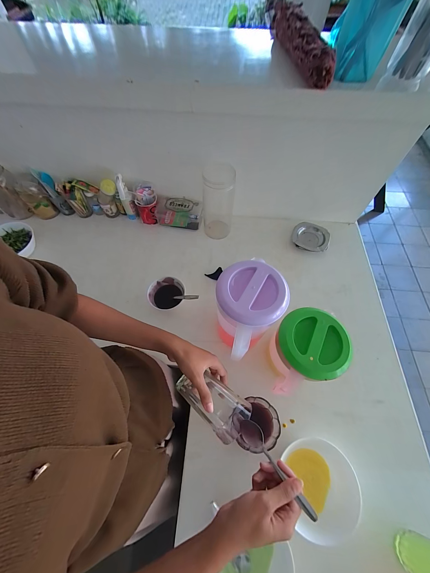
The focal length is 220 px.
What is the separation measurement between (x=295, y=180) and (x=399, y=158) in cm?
26.3

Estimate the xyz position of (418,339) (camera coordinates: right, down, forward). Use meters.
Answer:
(1.301, 0.338, 1.413)

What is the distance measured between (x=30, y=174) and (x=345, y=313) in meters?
1.052

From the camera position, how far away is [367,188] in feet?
2.229

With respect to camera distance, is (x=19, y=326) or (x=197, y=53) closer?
(x=19, y=326)

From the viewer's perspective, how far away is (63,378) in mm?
192

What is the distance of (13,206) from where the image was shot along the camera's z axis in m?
0.751

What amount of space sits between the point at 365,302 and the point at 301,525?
0.518m

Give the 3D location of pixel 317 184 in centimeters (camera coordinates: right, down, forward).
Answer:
(33.2, -32.9, 71.1)

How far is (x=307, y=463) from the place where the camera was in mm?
449

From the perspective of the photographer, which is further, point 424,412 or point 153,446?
point 424,412

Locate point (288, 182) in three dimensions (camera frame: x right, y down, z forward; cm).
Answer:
(24.2, -34.1, 72.7)

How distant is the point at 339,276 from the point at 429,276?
162.3cm

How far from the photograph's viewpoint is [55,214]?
0.792 m

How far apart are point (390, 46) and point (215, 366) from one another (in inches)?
28.63

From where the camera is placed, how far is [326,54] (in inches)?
15.81

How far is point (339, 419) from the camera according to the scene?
0.496m

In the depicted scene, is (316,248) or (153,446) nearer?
(153,446)

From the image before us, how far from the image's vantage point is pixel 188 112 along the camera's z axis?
517 mm

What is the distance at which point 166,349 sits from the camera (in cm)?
38.3

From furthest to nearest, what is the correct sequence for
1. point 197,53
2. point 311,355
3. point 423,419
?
point 423,419, point 197,53, point 311,355

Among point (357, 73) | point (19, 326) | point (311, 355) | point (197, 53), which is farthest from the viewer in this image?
point (197, 53)

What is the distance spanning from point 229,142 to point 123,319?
53.9 cm
